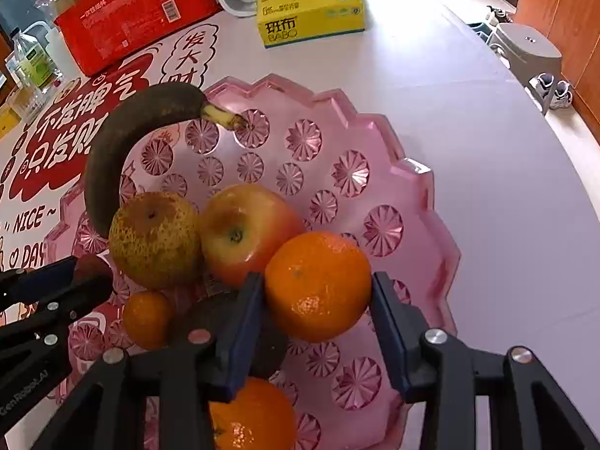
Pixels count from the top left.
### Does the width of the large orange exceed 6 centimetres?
No

